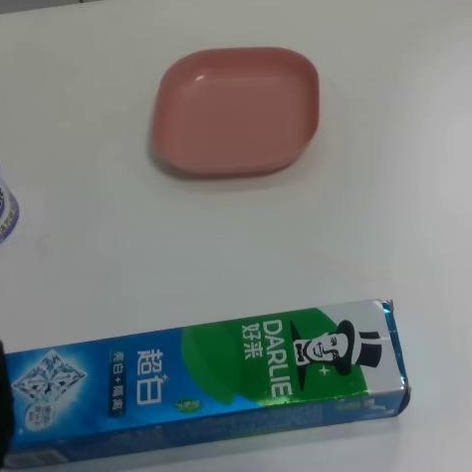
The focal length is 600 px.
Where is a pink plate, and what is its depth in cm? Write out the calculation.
Position in the image: (236, 113)
Edge pixels: (153, 112), (319, 112)
Size in pixels = 319 - 153 = 166 px
Physical size ≈ 14.0 cm
Depth = focal length × physical size / size in pixels = 600 × 14.0 / 166 = 50.6 cm
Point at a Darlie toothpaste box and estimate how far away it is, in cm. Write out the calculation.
Position in the image: (210, 383)
Edge pixels: (193, 325), (209, 442)
Size in pixels = √((209 - 193)² + (442 - 325)²) = 118 px
Physical size ≈ 6.8 cm
Depth = focal length × physical size / size in pixels = 600 × 6.8 / 118 = 34.6 cm
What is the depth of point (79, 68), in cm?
58.3
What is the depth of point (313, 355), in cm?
34.4
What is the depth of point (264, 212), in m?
0.46
